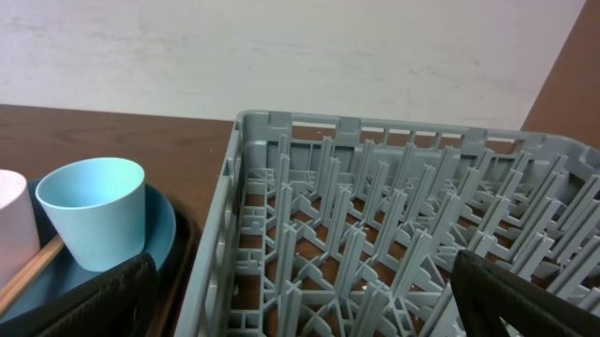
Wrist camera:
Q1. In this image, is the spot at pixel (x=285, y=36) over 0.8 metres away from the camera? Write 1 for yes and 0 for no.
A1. 0

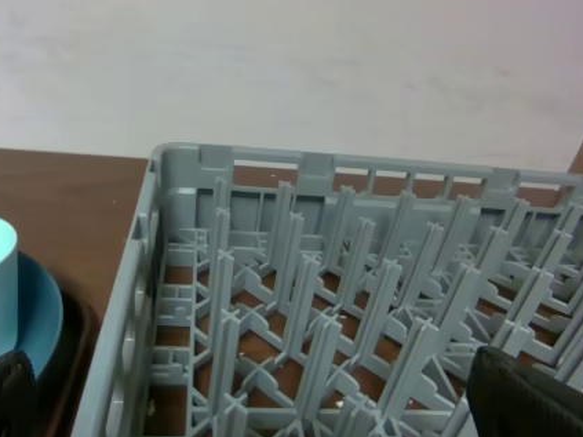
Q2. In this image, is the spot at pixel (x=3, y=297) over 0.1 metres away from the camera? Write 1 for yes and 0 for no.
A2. 1

